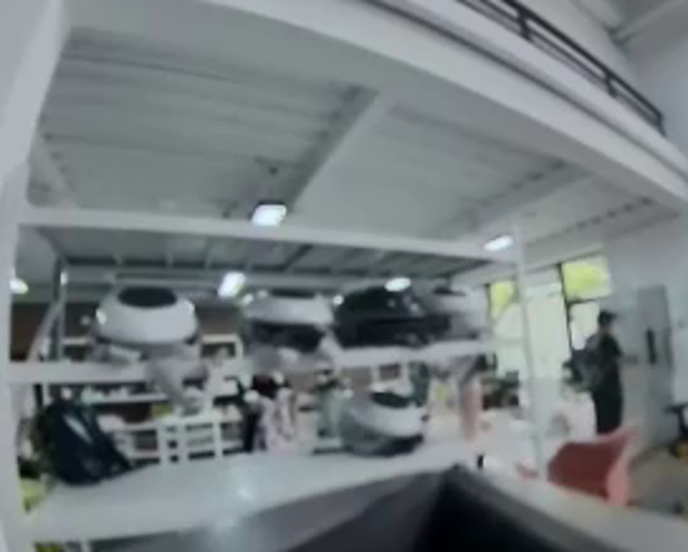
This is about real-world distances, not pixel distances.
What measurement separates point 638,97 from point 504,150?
6.461ft

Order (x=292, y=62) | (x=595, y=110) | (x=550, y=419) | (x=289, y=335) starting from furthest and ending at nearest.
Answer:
(x=550, y=419), (x=595, y=110), (x=292, y=62), (x=289, y=335)

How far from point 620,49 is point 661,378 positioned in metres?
3.893

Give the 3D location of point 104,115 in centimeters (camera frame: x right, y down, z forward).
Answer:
(-136.6, -87.8, 198.1)

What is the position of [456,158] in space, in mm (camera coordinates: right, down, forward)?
(818, -897, 2698)

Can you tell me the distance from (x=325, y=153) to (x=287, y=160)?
0.372 meters

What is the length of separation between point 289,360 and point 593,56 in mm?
3395

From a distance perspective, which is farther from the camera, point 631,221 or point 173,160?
point 631,221

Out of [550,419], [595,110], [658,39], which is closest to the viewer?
[595,110]

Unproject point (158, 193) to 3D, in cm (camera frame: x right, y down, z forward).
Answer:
(-146.3, -63.2, 293.7)

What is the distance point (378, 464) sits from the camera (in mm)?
1230

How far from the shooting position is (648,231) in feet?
11.195

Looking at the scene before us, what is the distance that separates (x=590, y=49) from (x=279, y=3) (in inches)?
133.26

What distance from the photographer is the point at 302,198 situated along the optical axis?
2.826 meters

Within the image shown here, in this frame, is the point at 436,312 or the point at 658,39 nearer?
the point at 436,312

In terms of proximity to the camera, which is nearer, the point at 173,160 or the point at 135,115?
the point at 135,115

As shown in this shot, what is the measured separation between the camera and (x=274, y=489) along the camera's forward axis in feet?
3.509

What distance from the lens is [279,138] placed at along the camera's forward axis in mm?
2372

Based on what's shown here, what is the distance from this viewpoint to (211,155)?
250.3 centimetres

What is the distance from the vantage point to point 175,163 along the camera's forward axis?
8.380 feet

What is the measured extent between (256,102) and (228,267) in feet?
3.161

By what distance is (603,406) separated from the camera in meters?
2.844

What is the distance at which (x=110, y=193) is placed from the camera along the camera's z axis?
2.856 metres
